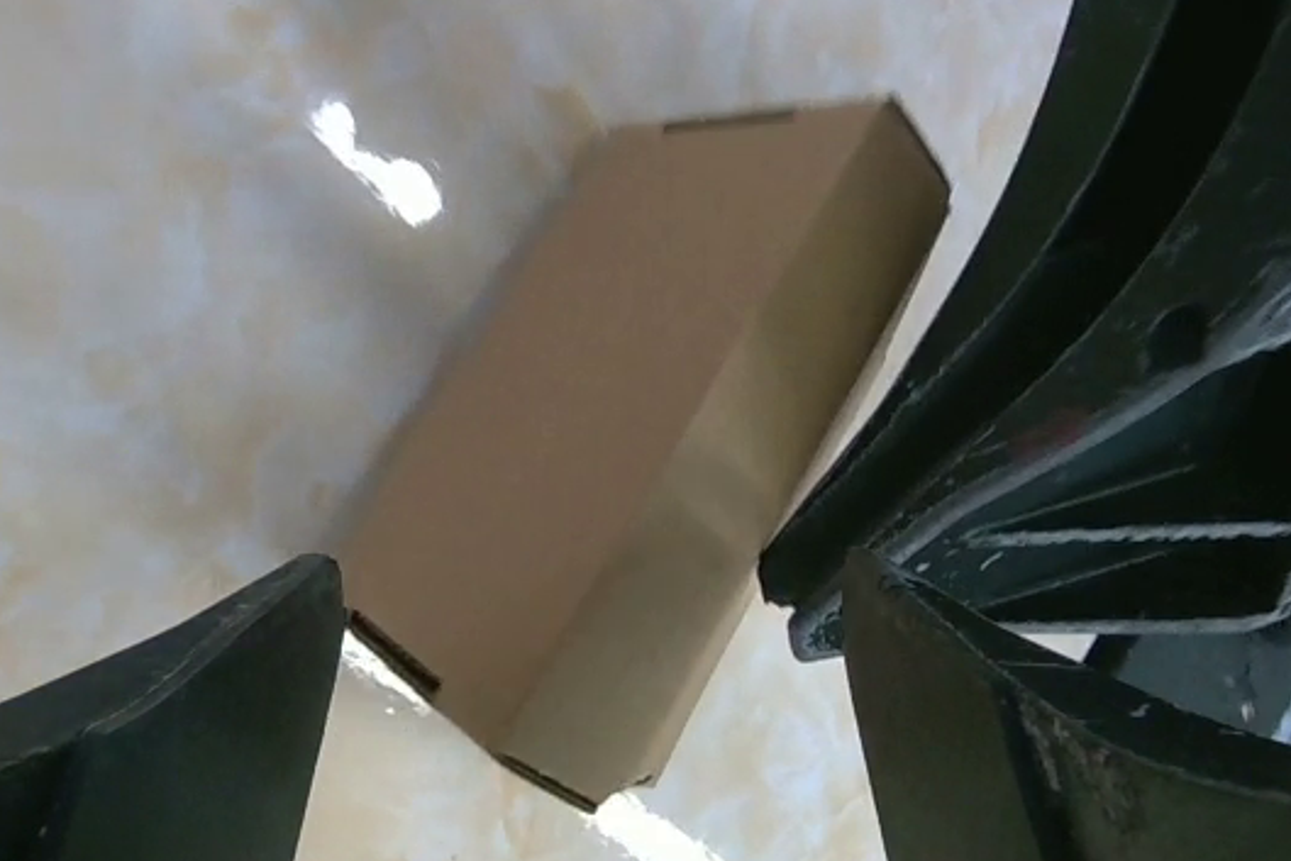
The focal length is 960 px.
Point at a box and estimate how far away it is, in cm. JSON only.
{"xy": [564, 525], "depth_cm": 16.2}
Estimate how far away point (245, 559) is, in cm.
20.8
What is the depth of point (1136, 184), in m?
0.138
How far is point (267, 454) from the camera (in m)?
0.208
